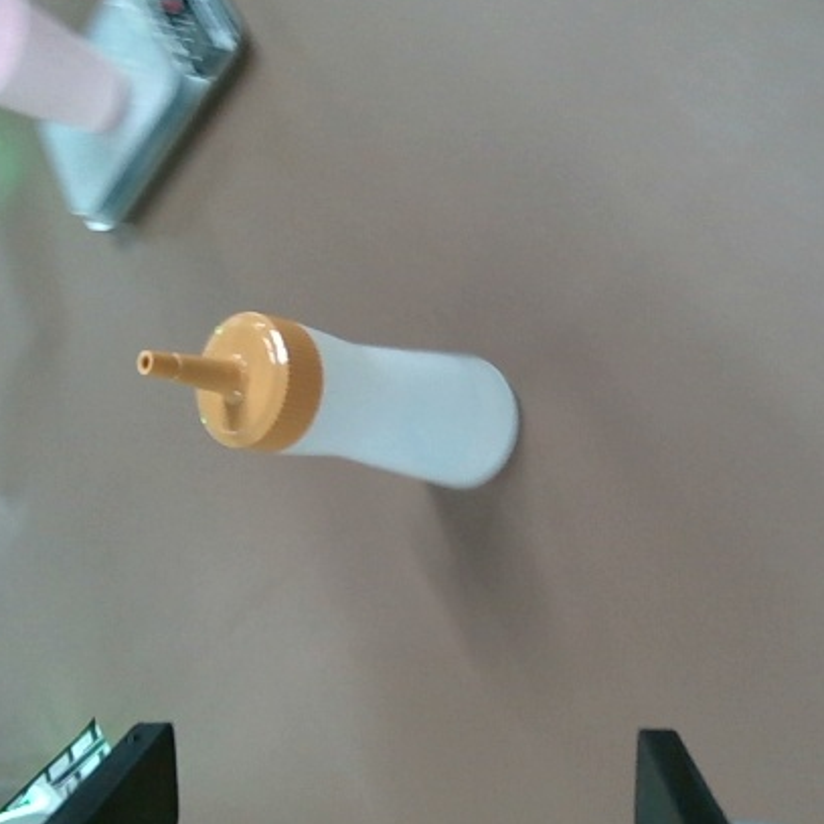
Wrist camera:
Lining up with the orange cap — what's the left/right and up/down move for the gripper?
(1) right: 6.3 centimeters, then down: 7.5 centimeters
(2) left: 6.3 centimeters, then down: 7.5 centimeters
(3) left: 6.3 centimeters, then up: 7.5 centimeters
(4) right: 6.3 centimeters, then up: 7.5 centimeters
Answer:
3
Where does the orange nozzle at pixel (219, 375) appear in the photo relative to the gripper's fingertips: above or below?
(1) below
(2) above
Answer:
2
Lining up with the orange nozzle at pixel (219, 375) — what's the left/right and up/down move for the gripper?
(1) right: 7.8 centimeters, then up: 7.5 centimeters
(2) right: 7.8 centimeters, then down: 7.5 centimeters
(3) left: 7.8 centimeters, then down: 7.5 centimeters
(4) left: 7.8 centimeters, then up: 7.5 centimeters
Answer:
4
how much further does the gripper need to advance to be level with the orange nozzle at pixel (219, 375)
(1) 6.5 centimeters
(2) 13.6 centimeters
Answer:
2
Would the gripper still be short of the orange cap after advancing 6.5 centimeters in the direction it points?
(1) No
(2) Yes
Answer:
2
